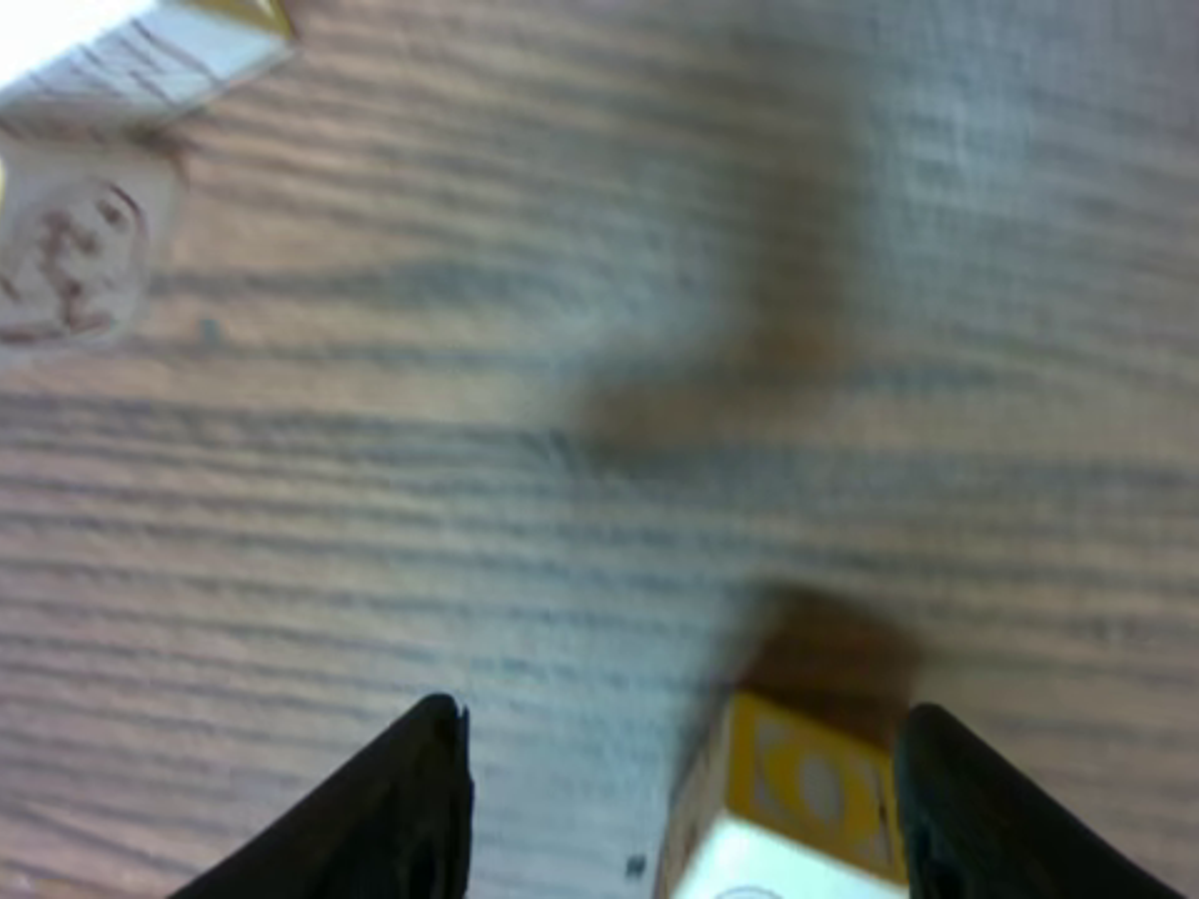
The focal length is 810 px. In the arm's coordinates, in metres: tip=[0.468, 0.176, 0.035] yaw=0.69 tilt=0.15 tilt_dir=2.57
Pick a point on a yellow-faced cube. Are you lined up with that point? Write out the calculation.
Yellow-faced cube: at (785, 812)
Spot straight below the gripper: (713, 592)
Offset right in the picture ~ 0.011 m
Offset up in the picture ~ -0.022 m
Picture right, in the arm's axes = (cos(yaw), sin(yaw)) = (cos(0.69), sin(0.69)) = (0.771, 0.637)
Picture up, in the arm's axes = (-sin(yaw), cos(yaw)) = (-0.637, 0.771)
Move = offset right * picture right + offset up * picture up = 0.011 * (0.771, 0.637) + (-0.022) * (-0.637, 0.771) = (0.022, -0.010) m
New position = tip + move = (0.468, 0.176) + (0.022, -0.010) = (0.490, 0.166) m
Length of the move = sqrt(0.022**2 + (-0.010)**2) = 0.024 m
Lined up (within 0.02 m)? 0.024 >= 0.02, so no
